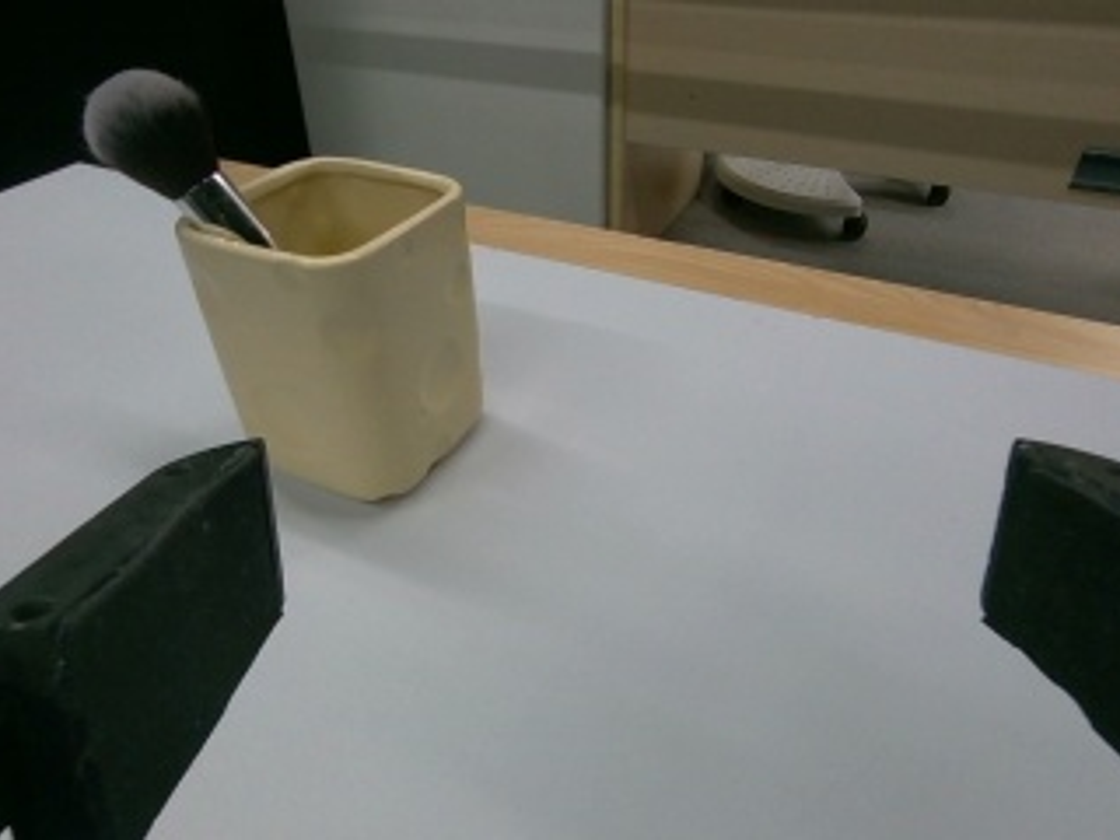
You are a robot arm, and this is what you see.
The cream ceramic cup: how wide, in centimeters? Answer in JSON. -> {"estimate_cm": 9.7}
i need the depth for the brush handle
Measure in centimeters. Answer in JSON. -> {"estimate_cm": 25.3}
Next: overall length of the cream ceramic cup. Measure in centimeters. Answer in JSON. -> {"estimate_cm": 13.7}
Range to the cream ceramic cup, in centimeters? Answer in JSON. -> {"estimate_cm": 24.1}
